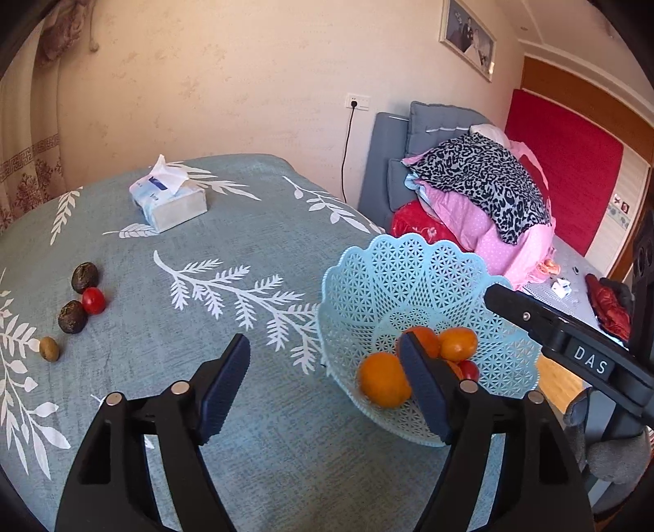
> Point to a large orange.
(x=383, y=380)
> Where in the image do you see a leaf-print tablecloth, and how far from the camera (in millimeters)?
(x=254, y=245), 315mm
> Is there a blue lattice basket in view? (yes/no)
yes
